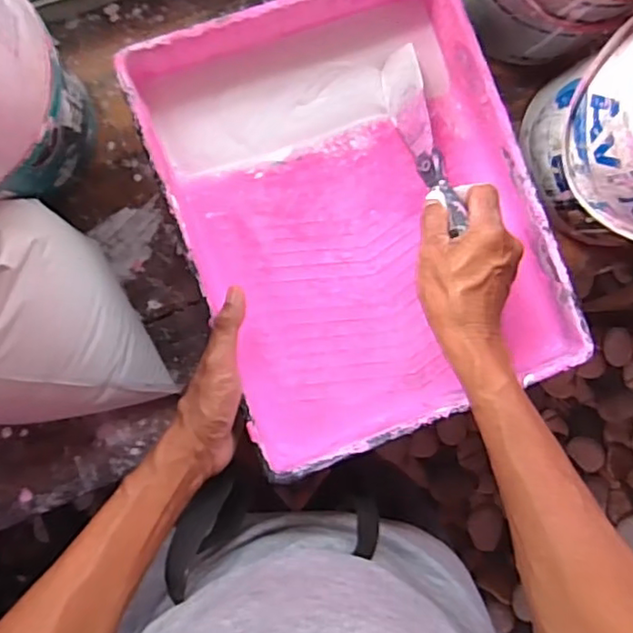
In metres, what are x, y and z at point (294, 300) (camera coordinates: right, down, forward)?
(-0.018, -0.016, 0.509)

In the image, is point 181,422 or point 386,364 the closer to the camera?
point 181,422

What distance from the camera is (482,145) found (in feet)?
1.691

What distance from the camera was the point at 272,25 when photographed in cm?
48.4

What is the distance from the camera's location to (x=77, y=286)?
48.2 cm

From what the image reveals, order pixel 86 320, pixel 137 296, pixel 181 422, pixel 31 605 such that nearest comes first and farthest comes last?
1. pixel 31 605
2. pixel 181 422
3. pixel 86 320
4. pixel 137 296

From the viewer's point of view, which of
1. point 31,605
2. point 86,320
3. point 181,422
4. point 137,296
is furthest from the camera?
point 137,296

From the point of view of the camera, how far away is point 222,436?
0.454 m

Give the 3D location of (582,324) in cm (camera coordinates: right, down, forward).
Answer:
(21.2, 0.3, 49.6)

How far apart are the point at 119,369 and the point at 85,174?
0.584 feet

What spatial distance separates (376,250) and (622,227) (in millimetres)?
194

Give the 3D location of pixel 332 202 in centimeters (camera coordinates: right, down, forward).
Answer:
(1.3, -10.0, 51.9)

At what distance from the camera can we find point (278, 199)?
20.30 inches

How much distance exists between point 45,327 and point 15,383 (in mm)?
49

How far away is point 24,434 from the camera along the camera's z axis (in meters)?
0.563

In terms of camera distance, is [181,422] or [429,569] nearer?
[181,422]

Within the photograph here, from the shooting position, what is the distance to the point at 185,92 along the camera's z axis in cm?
51.5

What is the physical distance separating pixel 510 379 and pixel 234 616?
21.6cm

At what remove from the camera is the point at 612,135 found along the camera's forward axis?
419 mm

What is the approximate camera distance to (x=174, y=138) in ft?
1.715

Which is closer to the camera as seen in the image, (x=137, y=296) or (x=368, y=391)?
(x=368, y=391)

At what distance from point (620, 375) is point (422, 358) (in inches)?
42.30

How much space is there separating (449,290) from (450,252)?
0.027 metres
